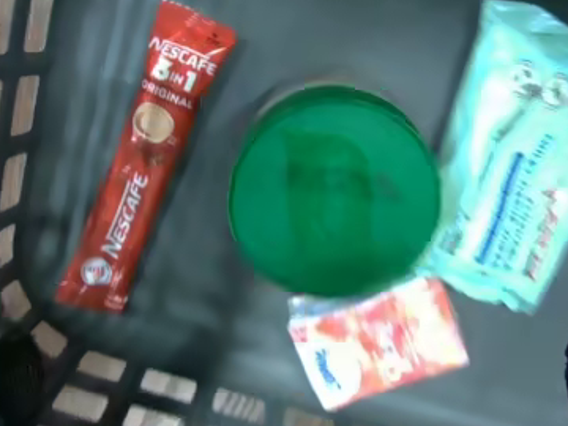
Which way across the photo must the red Nescafe sachet be dragged so that it reaches the round green lid? Answer right or left. Answer: Right
Judging by the camera view, is the pale green wipes pack within 30 centimeters of the gripper's fingertips, straight-line? True or false? Answer: True
Looking through the camera, how would the pale green wipes pack at x=530, y=171 have to move, left/right, up/down and forward/back, to end up at the small red-and-white packet at x=376, y=343? Answer: Left by 6.6 centimeters; down by 8.5 centimeters; forward by 2.4 centimeters
